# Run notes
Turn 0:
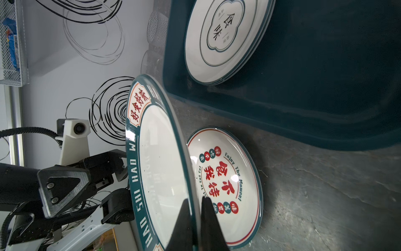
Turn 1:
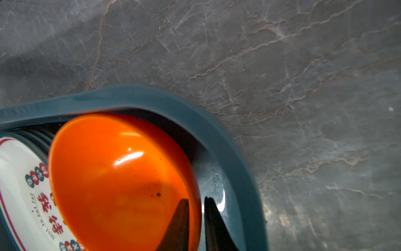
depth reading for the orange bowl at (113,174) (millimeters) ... 122
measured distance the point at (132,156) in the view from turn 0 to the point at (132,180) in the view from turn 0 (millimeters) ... 36
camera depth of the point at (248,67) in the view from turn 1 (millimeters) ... 103
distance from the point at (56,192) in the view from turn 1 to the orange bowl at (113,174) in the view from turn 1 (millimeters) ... 36
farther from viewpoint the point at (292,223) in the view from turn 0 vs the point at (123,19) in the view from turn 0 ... point at (123,19) in the view from turn 0
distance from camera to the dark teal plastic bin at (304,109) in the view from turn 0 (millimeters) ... 172
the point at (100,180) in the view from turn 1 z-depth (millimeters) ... 118
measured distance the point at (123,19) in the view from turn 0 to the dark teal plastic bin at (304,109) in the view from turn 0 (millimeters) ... 703
